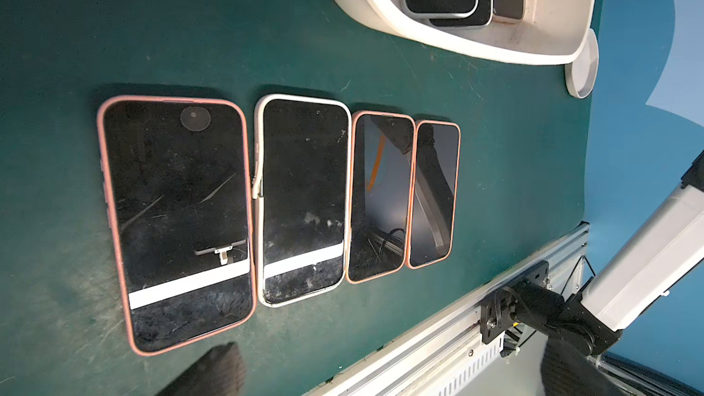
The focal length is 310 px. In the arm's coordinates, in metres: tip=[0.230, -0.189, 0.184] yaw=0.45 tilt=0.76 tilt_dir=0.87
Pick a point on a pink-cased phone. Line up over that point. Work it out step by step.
Pink-cased phone: at (110, 102)
Going straight down, the gripper lands at: (238, 207)
Gap right in the image ≈ -0.058 m
Gap up in the image ≈ 0.068 m
Image right, in the arm's axes = (cos(yaw), sin(yaw)) = (cos(0.45), sin(0.45)) = (0.900, 0.435)
Image up, in the arm's axes = (-sin(yaw), cos(yaw)) = (-0.435, 0.900)
Move = gap right · image right + gap up · image up = -0.058 · (0.900, 0.435) + 0.068 · (-0.435, 0.900) = (-0.082, 0.036) m
Goal = tip + move = (0.230, -0.189) + (-0.082, 0.036) = (0.148, -0.153) m
Distance to move = √((-0.082)² + 0.036²) = 0.090 m
Lined up to begin with (within 0.02 m)? 0.090 ≥ 0.02, so no
